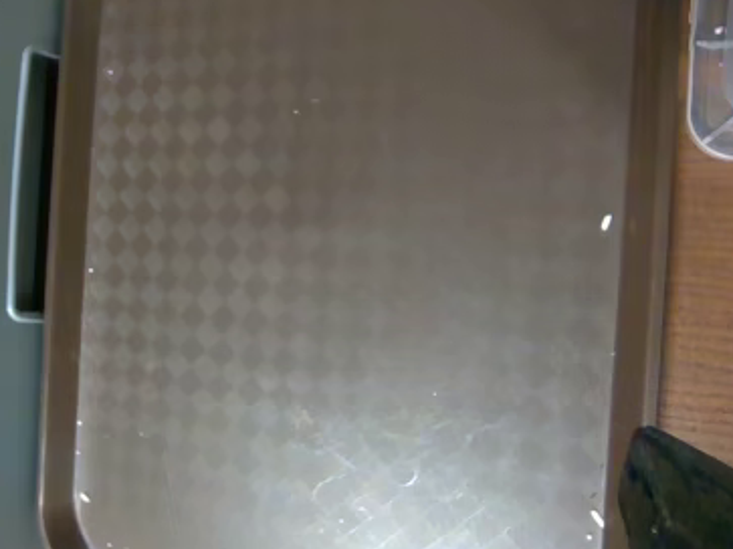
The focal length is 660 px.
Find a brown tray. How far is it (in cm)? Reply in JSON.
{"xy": [368, 101], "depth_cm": 30.7}
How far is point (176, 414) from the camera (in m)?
0.346
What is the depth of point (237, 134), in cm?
33.5
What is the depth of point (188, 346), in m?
0.344
